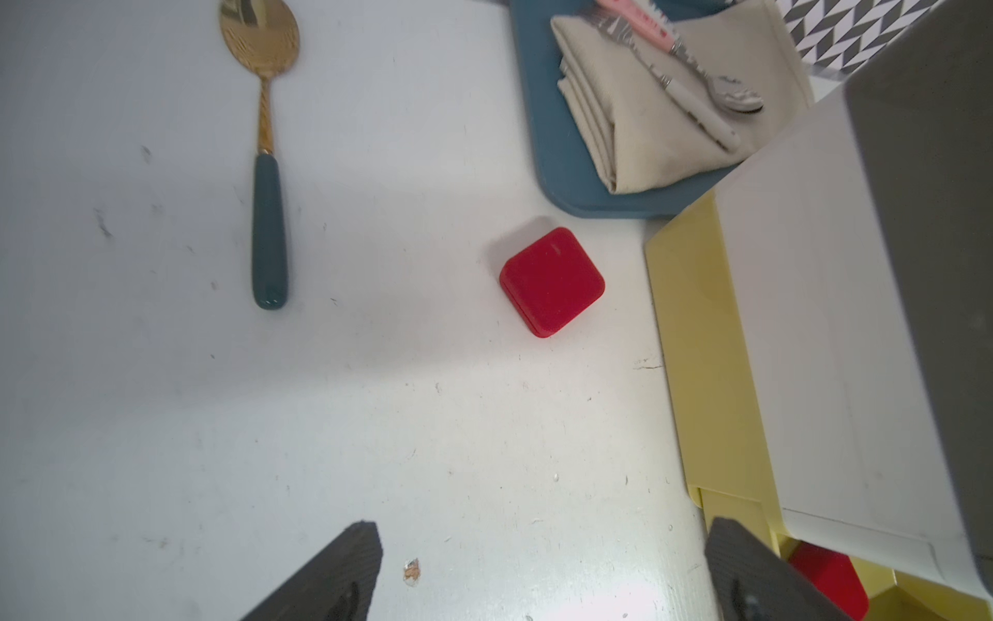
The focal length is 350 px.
Operator: Is the gold spoon at [260, 31] most distant from the right or left edge of the photo?
Robot: right
Operator: From which side should air be blown at the gold spoon at [260, 31] to move it toward the photo's middle, right or left?
Robot: left
